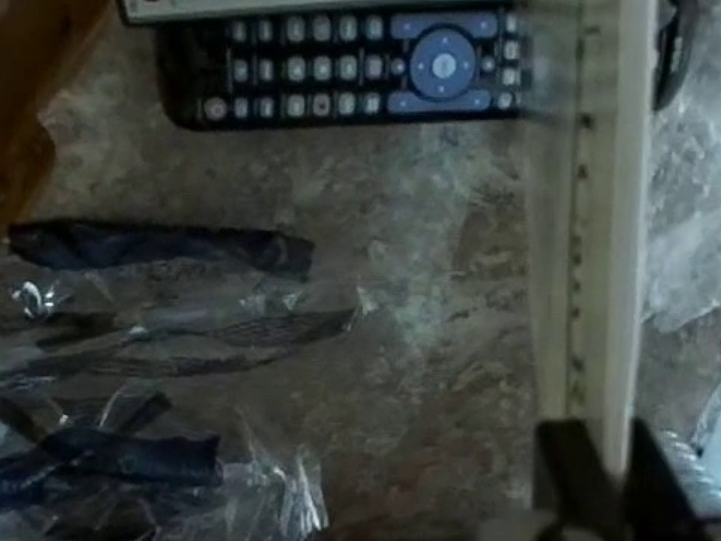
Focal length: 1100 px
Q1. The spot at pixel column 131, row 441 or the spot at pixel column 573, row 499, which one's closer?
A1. The spot at pixel column 573, row 499

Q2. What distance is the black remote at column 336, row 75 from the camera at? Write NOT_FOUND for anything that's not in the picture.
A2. 15.4 inches

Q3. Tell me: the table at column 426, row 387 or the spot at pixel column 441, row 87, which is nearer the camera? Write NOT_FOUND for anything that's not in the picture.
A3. The spot at pixel column 441, row 87

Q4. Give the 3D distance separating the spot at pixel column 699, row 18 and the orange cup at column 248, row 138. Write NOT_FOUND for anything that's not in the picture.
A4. NOT_FOUND

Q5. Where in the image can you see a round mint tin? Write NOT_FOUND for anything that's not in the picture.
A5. NOT_FOUND

